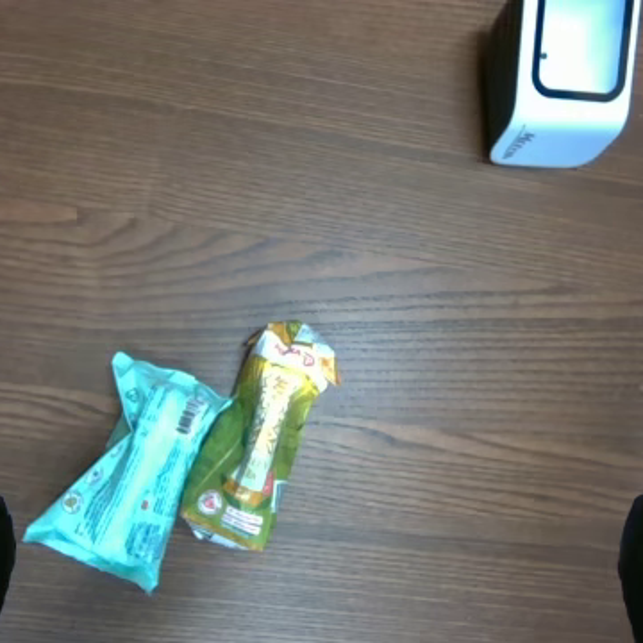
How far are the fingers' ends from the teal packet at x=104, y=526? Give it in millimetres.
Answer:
around 279 mm
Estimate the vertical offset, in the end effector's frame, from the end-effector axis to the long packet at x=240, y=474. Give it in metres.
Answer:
0.162 m down
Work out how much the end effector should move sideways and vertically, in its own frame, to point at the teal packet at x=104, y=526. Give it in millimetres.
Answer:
118 mm to the left, 180 mm down
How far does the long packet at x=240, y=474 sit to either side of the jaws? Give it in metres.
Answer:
0.041 m to the left
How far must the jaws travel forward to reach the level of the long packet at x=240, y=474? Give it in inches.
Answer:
around 7.9 in
